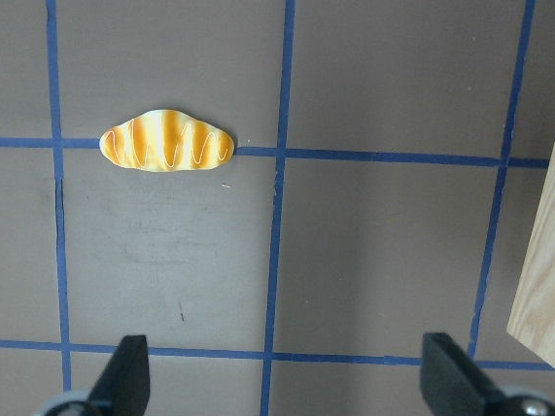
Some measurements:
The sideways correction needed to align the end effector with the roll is 10.6 cm left.
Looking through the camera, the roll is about 46.1 cm away.
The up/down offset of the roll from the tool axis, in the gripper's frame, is 6.6 cm up.
